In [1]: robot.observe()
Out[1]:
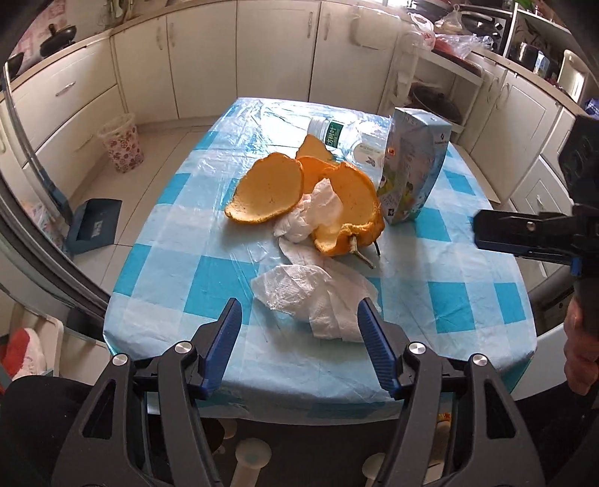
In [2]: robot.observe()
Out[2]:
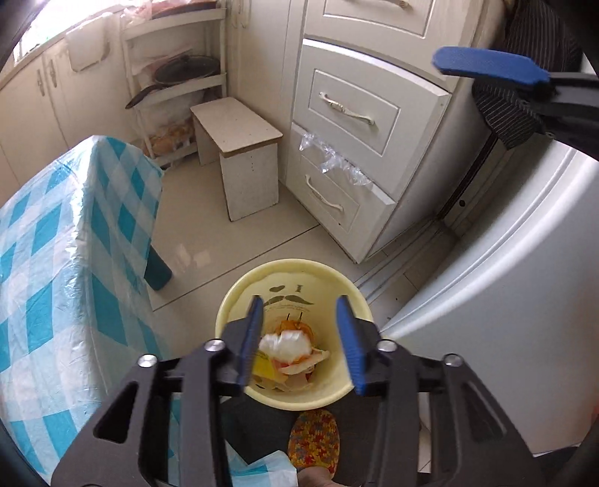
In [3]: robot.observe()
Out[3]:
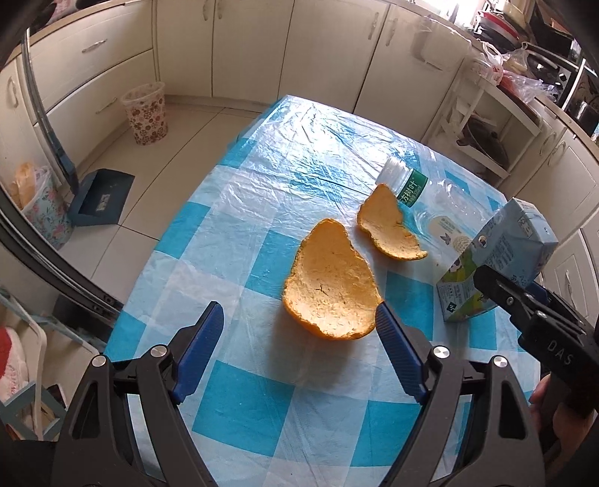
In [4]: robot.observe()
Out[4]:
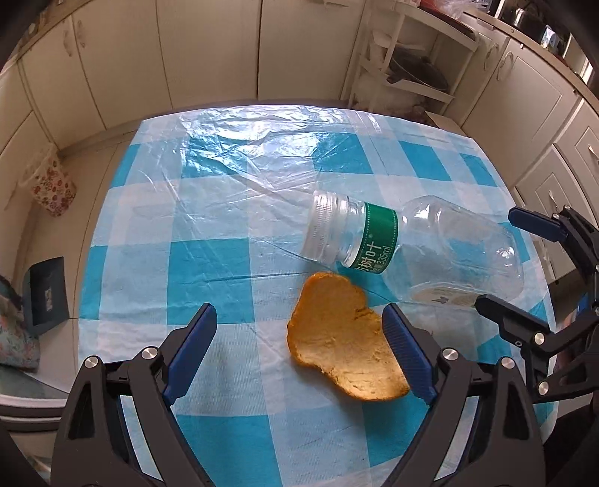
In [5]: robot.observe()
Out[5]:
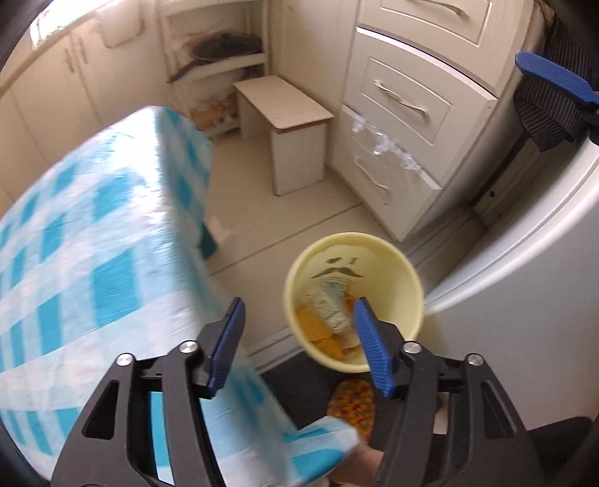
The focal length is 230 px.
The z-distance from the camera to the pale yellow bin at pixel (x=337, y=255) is 41 centimeters.
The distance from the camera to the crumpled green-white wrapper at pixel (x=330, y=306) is 47 centimeters.
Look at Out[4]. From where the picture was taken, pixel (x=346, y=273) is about 15 centimeters away.
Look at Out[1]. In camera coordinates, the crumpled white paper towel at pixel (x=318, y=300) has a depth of 16 centimeters.
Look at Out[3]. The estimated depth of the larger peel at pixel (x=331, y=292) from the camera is 17 centimeters.
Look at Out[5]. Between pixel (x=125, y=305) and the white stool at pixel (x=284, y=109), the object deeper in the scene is the white stool at pixel (x=284, y=109).
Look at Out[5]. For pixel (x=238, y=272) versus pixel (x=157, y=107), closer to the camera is pixel (x=157, y=107).
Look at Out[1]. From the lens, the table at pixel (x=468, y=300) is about 19 centimeters away.
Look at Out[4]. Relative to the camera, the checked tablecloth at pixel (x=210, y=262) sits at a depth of 14 centimeters.
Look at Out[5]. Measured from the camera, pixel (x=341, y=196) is 74 centimeters away.
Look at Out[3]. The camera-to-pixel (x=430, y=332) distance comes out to 17 centimeters.
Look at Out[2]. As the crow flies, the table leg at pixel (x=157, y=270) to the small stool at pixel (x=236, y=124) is 45 centimeters.
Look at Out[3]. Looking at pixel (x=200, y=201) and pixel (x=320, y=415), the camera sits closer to pixel (x=320, y=415).
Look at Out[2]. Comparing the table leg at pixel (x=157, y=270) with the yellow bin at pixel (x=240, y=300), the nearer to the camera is the yellow bin.
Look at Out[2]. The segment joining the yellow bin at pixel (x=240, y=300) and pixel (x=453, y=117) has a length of 42 centimeters.
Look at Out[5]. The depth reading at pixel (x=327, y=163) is 72 centimeters.
